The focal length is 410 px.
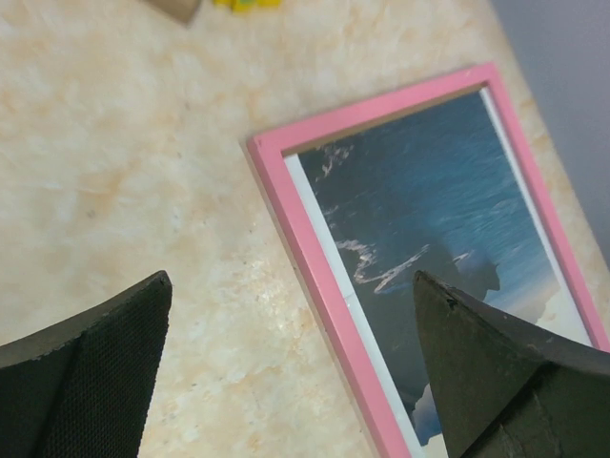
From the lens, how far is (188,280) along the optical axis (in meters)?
0.356

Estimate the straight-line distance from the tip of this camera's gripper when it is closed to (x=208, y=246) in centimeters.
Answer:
23.4

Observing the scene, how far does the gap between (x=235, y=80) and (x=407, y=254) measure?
0.250 metres

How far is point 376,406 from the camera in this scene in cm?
40.1

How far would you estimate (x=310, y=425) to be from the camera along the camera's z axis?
0.377 meters

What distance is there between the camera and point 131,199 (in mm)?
348

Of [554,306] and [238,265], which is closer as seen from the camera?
[238,265]

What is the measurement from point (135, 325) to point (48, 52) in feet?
1.107

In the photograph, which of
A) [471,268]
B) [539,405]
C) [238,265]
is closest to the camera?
[539,405]

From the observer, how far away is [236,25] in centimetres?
41.7

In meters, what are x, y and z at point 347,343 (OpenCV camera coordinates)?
(0.040, 0.110, 0.397)

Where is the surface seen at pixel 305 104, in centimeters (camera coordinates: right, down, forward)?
(0.0, -13.0, 43.2)

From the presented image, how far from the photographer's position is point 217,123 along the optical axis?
391 millimetres

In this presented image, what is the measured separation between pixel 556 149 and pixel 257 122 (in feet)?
1.549

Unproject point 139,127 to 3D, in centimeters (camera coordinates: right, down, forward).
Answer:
(-14.8, -9.0, 36.1)

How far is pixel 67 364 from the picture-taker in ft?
0.257

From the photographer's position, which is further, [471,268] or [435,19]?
[435,19]

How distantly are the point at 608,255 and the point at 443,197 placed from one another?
13.63 inches

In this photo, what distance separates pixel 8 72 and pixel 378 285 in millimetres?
381

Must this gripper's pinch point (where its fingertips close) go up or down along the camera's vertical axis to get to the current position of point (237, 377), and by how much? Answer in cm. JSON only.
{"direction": "down", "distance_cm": 11.0}

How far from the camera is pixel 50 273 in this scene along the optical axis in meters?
0.315

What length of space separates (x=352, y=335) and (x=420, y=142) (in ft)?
0.761

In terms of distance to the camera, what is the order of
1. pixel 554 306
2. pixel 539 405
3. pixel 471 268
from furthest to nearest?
1. pixel 554 306
2. pixel 471 268
3. pixel 539 405

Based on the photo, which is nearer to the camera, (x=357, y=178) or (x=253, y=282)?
(x=253, y=282)

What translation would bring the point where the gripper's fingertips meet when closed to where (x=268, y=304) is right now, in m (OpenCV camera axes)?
(-0.030, 0.051, 0.231)

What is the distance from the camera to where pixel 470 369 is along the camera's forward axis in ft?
0.334

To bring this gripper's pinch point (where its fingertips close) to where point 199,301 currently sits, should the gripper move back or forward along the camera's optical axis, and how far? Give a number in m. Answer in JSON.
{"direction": "forward", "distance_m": 0.207}
